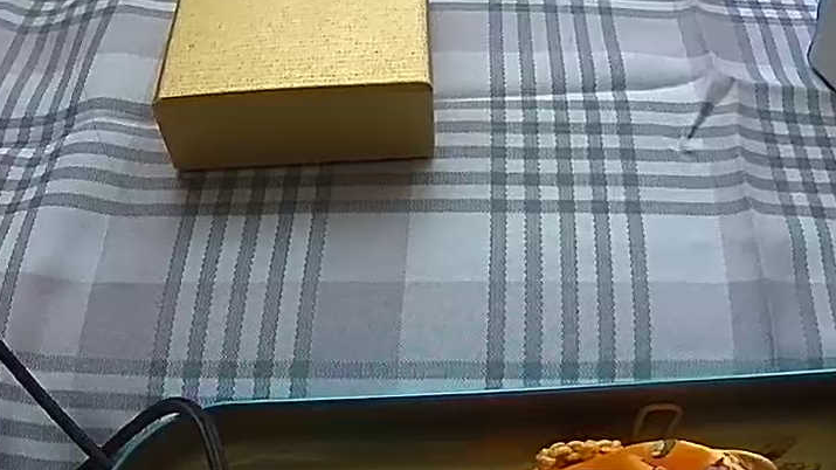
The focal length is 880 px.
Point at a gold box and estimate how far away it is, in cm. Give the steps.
Pixel: (297, 52)
Endpoints: (164, 54), (427, 40)
Size in the image = √((427 - 164)² + (54 - 40)²) = 263 px
True size ≈ 8.5 cm
Distance from the camera = focal length · true size / size in the image = 880 · 8.5 / 263 = 28.4 cm
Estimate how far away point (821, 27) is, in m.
0.294
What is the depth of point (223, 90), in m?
0.258
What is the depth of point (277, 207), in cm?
27.7
